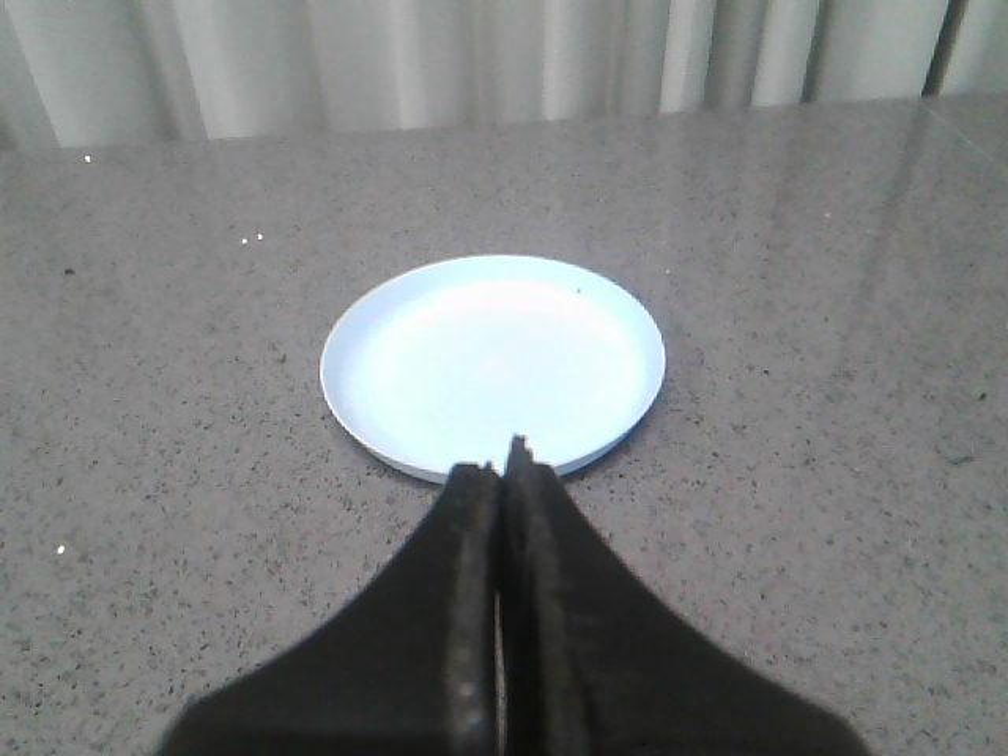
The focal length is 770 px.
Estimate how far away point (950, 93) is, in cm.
71.1
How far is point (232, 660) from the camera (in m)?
0.30
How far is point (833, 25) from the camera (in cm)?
69.8
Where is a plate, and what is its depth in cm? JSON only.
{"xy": [470, 353], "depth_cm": 44.5}
